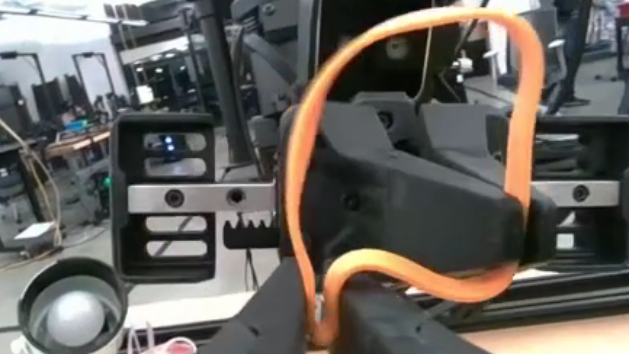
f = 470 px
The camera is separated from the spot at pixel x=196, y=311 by 71.3 centimeters.
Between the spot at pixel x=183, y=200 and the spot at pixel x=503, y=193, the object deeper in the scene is the spot at pixel x=183, y=200.
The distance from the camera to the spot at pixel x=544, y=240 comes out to 8.6 centimeters.
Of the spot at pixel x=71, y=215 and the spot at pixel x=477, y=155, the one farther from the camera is the spot at pixel x=71, y=215.
